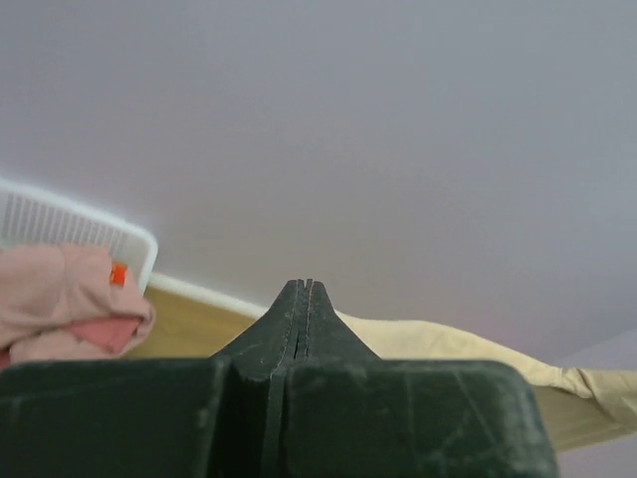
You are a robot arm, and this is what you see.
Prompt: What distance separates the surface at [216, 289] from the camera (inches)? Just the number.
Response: 28.3

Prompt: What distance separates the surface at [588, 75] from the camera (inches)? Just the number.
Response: 17.1

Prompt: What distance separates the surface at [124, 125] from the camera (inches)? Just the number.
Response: 19.0

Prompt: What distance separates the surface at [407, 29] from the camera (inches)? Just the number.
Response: 15.8

